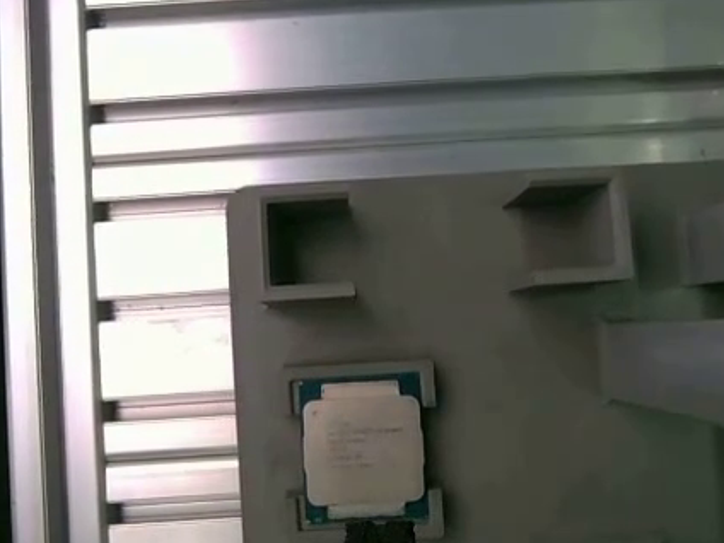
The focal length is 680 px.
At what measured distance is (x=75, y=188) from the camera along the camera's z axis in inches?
10.56

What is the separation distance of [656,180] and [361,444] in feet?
0.510

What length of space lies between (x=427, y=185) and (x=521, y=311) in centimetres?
6.1

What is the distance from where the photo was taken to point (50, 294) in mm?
265

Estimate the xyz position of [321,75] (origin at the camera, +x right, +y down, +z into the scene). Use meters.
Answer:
(-0.016, -0.079, 0.275)

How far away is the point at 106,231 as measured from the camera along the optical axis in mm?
268

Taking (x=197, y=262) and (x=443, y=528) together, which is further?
(x=197, y=262)

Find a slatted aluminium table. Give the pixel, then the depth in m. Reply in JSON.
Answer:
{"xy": [475, 38], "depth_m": 0.279}

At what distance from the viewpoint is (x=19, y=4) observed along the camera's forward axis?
0.271 meters

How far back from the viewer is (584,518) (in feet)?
0.853

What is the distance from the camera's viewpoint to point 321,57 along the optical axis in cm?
27.6

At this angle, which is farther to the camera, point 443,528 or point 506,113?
point 506,113

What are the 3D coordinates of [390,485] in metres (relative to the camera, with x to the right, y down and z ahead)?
(0.010, 0.077, 0.243)

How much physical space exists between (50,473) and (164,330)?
0.072m

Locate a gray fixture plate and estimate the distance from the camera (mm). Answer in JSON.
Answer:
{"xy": [526, 381], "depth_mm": 263}

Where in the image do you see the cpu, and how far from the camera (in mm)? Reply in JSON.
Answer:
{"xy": [364, 449], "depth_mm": 243}

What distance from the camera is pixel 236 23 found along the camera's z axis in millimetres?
276

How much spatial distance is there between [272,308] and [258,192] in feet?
0.175

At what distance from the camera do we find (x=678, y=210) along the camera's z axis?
27.1cm
